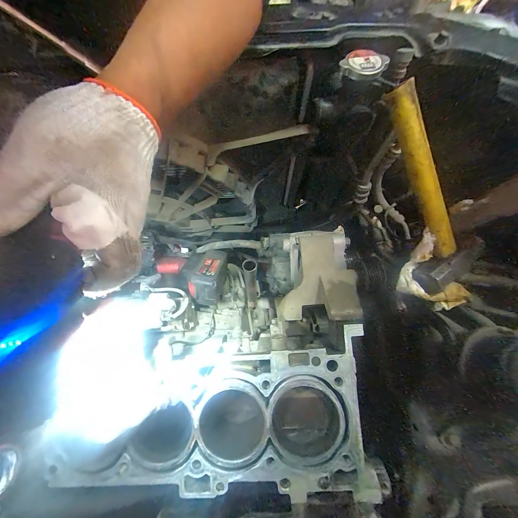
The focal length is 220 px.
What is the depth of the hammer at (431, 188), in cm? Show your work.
Edges: (412, 77), (449, 301)
Physical size parallel to the image plane ≈ 30.6 cm
Apparent size = √((449 − 412)² + (301 − 77)²) = 227 px
Depth = focal length × physical size / apparent size = 220 × 30.6 / 227 = 29.7 cm
